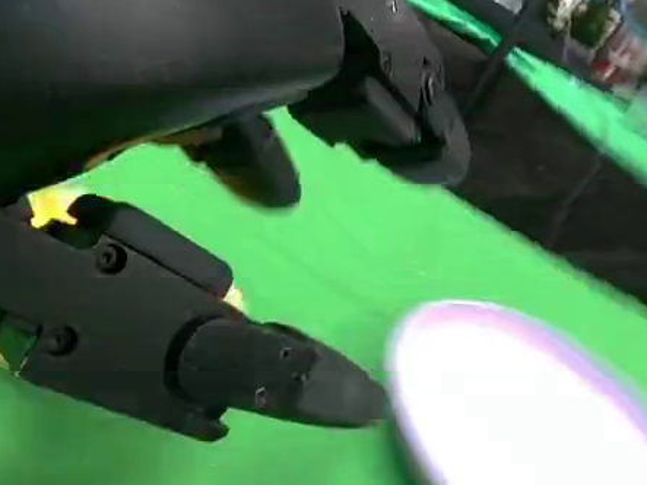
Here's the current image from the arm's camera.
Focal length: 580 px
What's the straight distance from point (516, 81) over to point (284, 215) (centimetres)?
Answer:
67.0
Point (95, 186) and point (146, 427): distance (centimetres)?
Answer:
16.5
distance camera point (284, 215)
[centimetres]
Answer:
40.2
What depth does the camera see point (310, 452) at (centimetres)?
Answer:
24.6
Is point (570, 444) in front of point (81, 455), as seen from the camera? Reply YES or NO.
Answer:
NO
